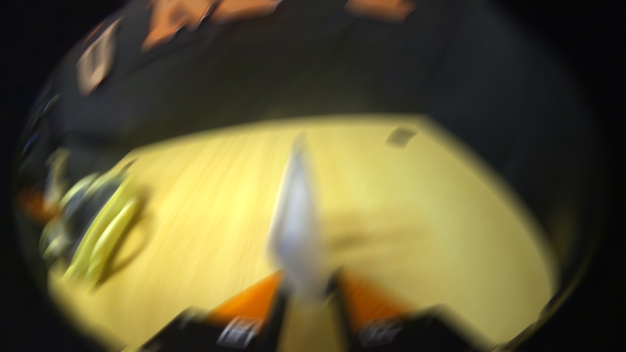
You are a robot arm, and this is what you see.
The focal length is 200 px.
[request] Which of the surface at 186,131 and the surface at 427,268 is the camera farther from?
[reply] the surface at 186,131
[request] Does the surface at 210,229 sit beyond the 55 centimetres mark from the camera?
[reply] no
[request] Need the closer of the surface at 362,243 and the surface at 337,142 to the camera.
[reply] the surface at 362,243
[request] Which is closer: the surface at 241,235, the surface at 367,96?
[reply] the surface at 241,235
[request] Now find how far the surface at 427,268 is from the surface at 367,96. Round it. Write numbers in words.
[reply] forty-eight centimetres
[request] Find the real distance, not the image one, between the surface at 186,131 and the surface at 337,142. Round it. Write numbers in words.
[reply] forty-five centimetres
